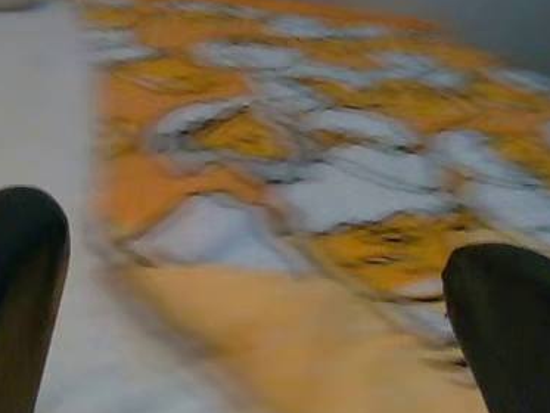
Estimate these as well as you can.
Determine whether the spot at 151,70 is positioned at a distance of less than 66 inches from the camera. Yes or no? yes
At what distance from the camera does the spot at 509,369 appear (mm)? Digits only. 92
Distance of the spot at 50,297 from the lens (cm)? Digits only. 9.0
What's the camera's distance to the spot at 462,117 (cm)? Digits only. 84.7
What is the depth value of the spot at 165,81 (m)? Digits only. 0.726
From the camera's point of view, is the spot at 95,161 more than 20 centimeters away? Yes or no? yes
